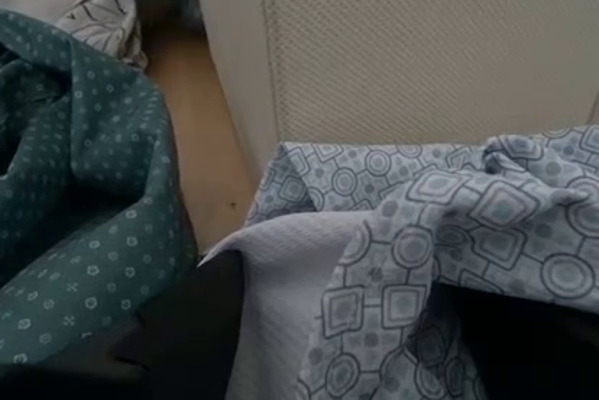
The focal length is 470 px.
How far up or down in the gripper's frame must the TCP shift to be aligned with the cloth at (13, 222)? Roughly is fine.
Move 2 cm down.
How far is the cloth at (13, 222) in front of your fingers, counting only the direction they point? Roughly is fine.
Close to 7 cm.
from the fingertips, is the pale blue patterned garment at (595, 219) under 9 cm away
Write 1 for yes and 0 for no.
1
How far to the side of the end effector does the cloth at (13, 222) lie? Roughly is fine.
Roughly 13 cm to the left.
